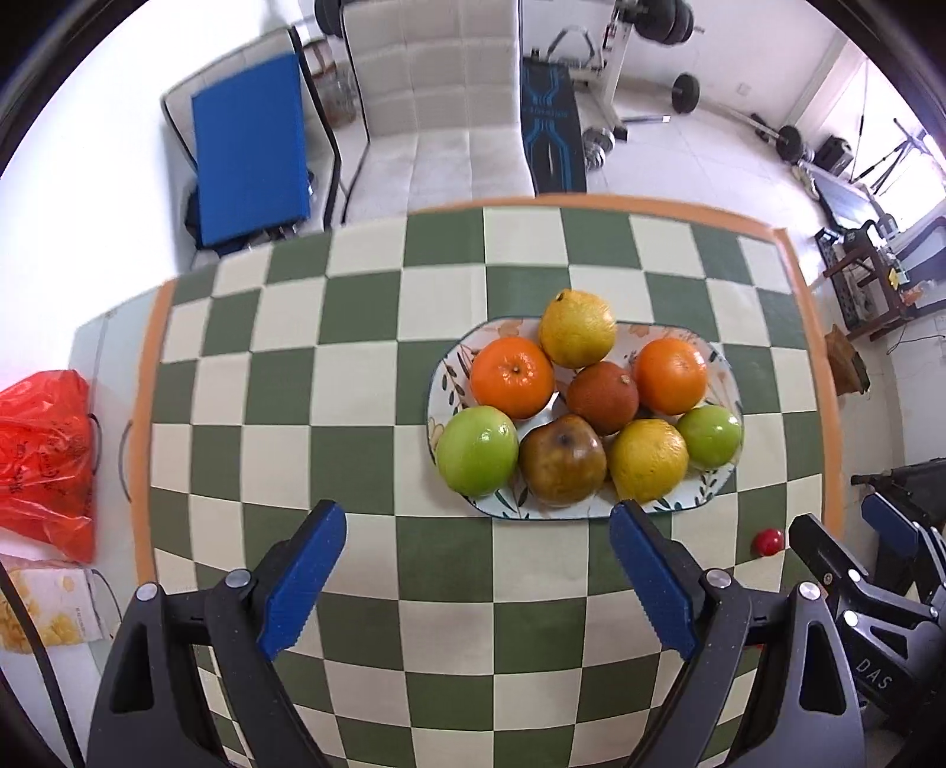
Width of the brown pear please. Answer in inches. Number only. 2.3
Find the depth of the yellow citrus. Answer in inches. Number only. 9.2
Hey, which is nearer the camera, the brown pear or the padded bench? brown pear
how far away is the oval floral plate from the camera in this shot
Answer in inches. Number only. 11.0
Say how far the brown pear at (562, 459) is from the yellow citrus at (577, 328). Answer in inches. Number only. 3.4
